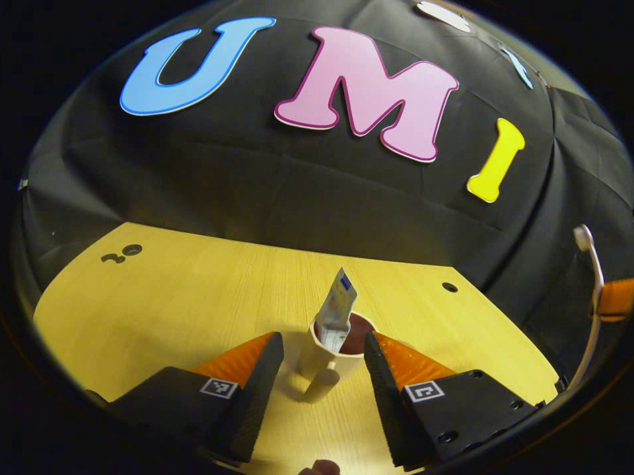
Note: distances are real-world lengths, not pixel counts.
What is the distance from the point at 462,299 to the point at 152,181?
2.835 ft

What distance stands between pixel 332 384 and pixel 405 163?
1.482ft

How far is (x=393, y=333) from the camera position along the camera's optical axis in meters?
0.323

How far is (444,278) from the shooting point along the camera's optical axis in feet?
1.831

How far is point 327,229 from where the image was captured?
499mm

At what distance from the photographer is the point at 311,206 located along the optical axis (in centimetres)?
45.5

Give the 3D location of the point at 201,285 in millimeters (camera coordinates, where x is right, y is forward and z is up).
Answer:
(-205, 326, -94)

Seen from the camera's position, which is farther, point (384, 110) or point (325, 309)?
point (384, 110)

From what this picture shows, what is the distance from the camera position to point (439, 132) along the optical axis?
353 millimetres

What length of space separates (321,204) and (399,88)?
1.092 ft

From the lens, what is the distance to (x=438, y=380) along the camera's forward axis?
6.2 centimetres

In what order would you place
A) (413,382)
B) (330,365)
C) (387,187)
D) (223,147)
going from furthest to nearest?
(387,187), (223,147), (330,365), (413,382)

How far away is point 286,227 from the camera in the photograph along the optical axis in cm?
48.4

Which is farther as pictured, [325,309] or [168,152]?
[168,152]

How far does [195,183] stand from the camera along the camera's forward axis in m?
0.385

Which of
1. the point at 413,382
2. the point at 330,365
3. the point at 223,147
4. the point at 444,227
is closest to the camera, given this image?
the point at 413,382

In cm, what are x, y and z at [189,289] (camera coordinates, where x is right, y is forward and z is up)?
(-22.1, 30.6, -9.9)

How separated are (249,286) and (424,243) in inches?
18.97

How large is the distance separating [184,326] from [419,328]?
40.9 centimetres

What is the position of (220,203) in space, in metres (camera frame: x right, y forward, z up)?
(-0.212, 0.424, 0.085)

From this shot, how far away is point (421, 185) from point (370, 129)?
19.3 cm

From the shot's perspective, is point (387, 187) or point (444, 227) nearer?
point (387, 187)

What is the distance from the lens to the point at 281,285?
38.7cm
